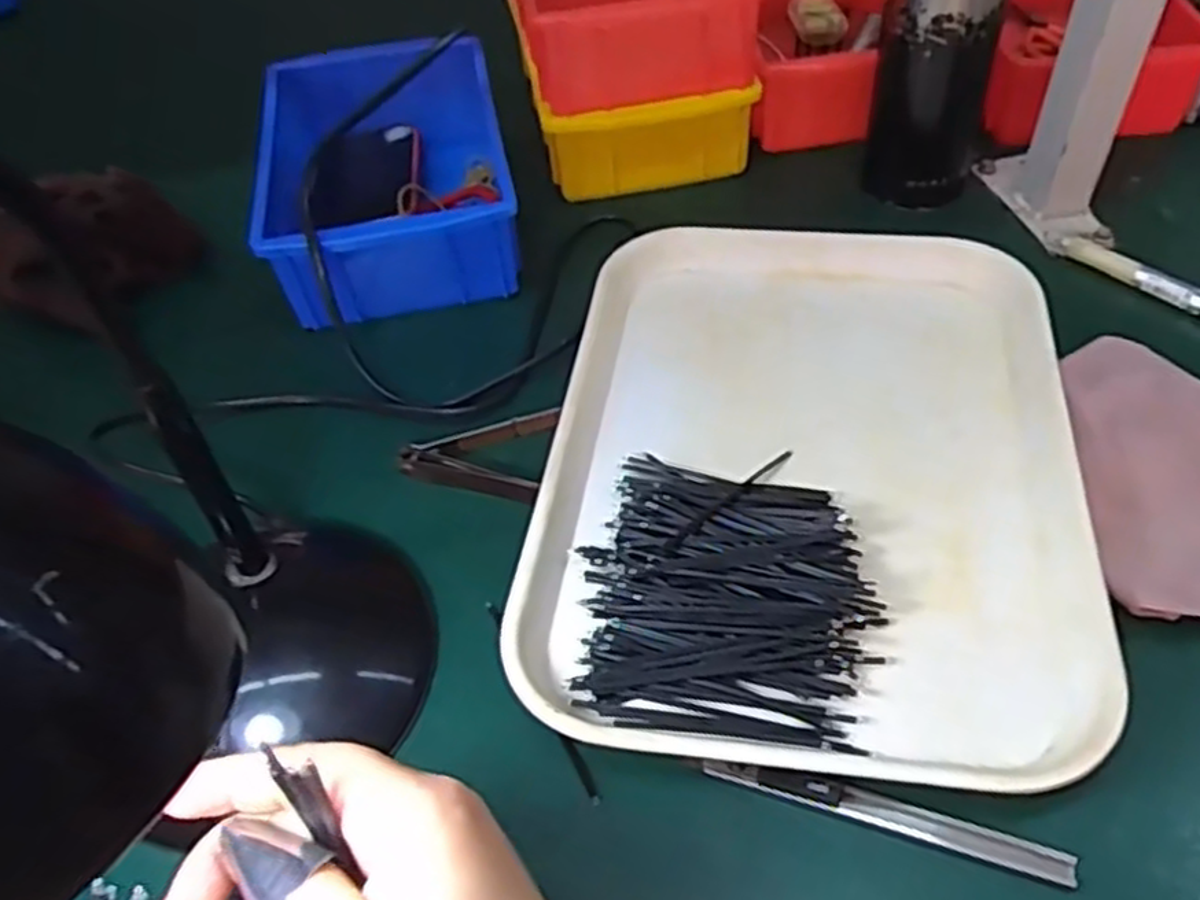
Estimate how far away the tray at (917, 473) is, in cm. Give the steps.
Edge pixels: (500, 634), (1119, 634)
Actual size ≈ 28.0 cm
Size in pixels = 1119 - 500 = 619 px
Focal length ≈ 920 px
Distance from the camera = focal length · actual size / size in pixels = 920 · 28.0 / 619 = 41.6 cm
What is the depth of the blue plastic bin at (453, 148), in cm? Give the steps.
Edge pixels: (383, 42), (383, 318)
Actual size ≈ 15.9 cm
Size in pixels = 318 - 42 = 276 px
Distance from the camera = focal length · actual size / size in pixels = 920 · 15.9 / 276 = 53.0 cm
